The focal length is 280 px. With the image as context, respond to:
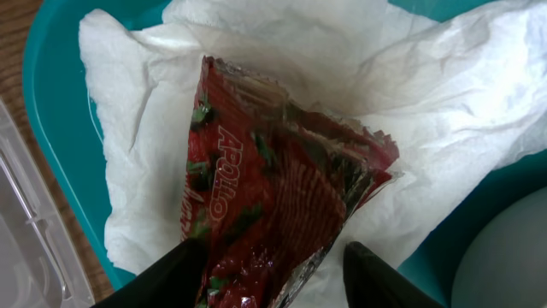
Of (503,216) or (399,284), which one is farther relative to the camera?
(503,216)

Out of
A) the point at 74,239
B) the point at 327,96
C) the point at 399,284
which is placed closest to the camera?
the point at 399,284

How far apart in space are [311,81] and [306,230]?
5.0 cm

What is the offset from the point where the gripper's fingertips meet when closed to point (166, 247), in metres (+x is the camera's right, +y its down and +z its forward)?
(-0.041, 0.002, 0.013)

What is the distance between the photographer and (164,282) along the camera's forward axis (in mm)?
65

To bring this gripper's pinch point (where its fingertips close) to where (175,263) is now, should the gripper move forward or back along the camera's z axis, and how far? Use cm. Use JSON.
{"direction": "back", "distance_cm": 2.2}

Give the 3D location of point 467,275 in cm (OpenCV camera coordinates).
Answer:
(7.1, 4.5, 10.2)

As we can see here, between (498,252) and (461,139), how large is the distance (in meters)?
0.043

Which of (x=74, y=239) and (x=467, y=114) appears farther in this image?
(x=74, y=239)

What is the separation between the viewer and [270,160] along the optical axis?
0.072m

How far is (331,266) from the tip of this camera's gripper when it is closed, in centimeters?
2.1

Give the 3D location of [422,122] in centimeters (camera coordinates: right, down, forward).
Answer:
(4.2, -0.9, 7.9)

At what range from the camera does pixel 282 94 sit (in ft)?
0.243

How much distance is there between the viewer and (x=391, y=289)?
0.204 ft

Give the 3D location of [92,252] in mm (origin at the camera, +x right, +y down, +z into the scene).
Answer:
(-96, 52, 145)

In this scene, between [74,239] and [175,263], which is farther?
[74,239]

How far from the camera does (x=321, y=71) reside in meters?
0.093

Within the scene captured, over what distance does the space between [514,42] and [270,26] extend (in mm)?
68

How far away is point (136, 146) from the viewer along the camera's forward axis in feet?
0.311

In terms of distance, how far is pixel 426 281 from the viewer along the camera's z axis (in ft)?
0.373

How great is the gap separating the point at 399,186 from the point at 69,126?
0.425ft

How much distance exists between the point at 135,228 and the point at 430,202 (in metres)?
0.105

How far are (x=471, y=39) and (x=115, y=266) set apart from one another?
5.91 inches

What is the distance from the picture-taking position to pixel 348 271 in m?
0.091

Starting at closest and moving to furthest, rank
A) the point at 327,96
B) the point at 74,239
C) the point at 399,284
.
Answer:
the point at 399,284, the point at 327,96, the point at 74,239

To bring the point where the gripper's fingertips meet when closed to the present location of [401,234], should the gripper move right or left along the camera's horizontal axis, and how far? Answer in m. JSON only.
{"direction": "right", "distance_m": 0.042}

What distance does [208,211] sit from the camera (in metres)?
0.082
